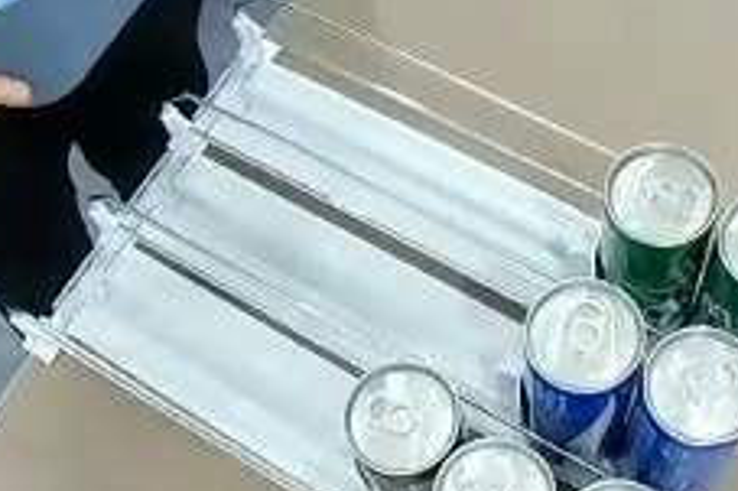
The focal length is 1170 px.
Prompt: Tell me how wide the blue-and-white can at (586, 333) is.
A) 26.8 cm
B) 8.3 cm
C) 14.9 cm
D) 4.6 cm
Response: D

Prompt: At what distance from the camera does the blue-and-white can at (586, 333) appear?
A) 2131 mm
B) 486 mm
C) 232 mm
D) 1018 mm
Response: B

